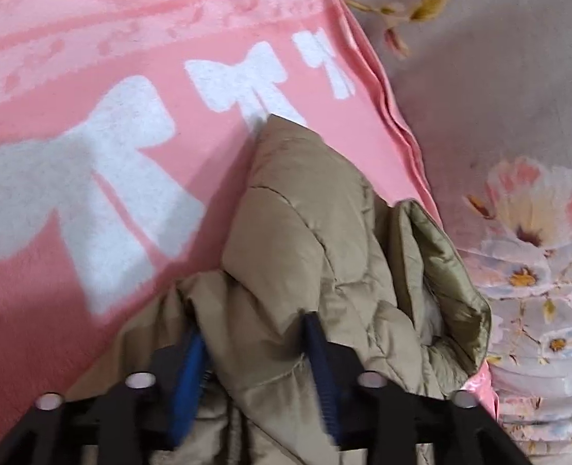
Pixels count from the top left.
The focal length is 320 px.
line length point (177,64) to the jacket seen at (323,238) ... 0.14m.
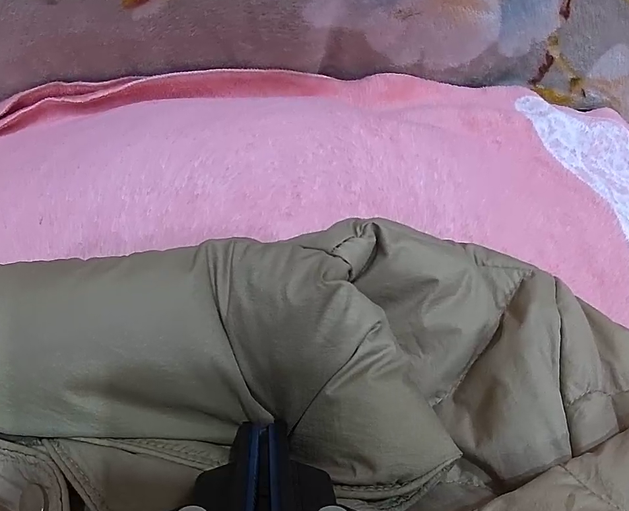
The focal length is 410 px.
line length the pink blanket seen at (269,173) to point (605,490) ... 0.17m.
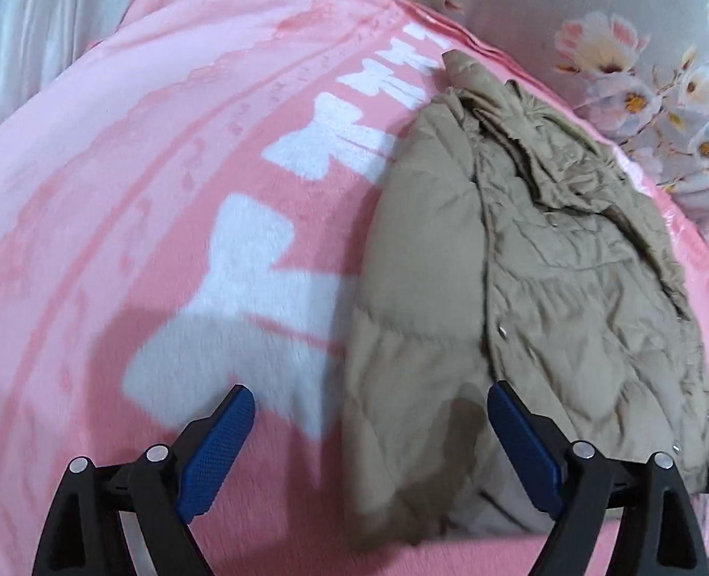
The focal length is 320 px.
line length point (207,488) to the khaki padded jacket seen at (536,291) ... 0.18m.
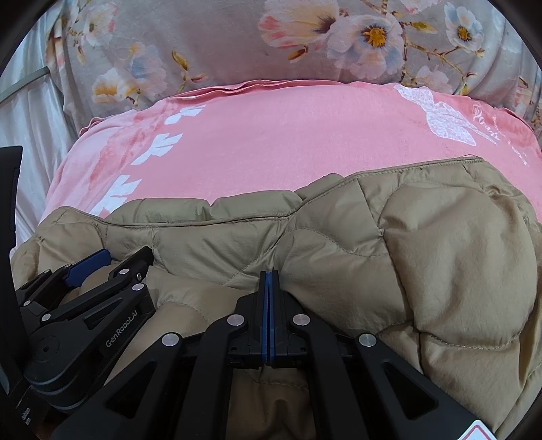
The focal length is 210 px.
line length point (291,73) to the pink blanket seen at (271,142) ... 0.29m.
